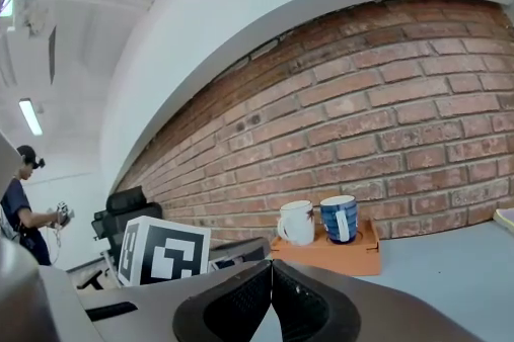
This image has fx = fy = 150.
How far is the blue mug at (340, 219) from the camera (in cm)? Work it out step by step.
Actual span ≈ 6.6 cm
Edge pixels: (322, 219), (356, 219)
Span in the image = 356 − 322 = 34 px
Distance = focal length × actual span / span in the image = 150 × 6.6 / 34 = 29.1 cm
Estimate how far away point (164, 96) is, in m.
0.53
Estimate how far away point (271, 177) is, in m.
0.50
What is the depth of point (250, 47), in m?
0.38
